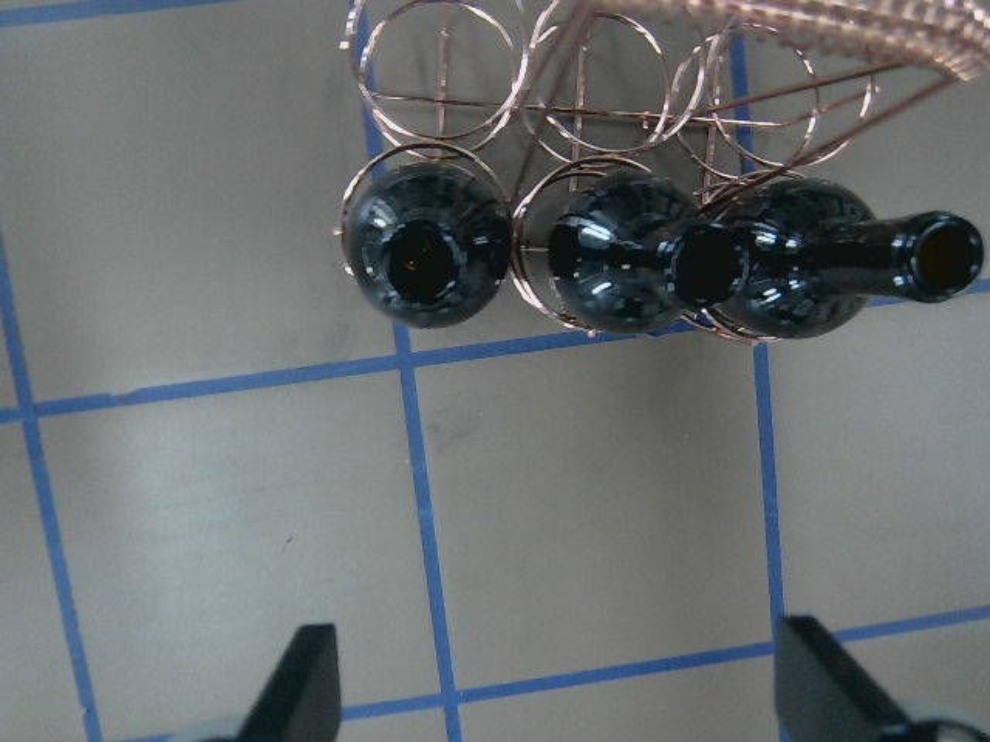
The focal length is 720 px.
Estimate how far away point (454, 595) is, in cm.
49.5
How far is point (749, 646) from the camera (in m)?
0.51
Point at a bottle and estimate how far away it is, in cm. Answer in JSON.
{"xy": [427, 232], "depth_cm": 22.3}
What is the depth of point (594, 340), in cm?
47.7
